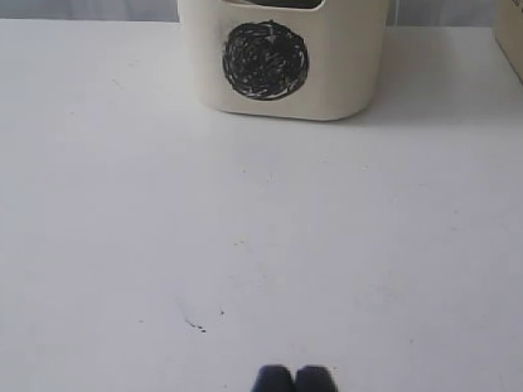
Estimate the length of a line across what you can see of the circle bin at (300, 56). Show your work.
Actual span ≈ 14.7 cm
Edge pixels: (189, 45), (381, 45)
Span in pixels = 381 - 189 = 192 px
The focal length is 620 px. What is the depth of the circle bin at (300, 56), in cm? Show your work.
Distance from the camera = focal length · actual span / span in pixels = 620 · 14.7 / 192 = 47.5 cm
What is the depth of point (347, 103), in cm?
49.7
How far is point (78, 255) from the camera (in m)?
0.372
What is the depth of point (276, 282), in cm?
35.6
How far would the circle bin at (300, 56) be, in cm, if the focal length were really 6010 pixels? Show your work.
Distance from the camera = focal length · actual span / span in pixels = 6010 · 14.7 / 192 = 460.1 cm
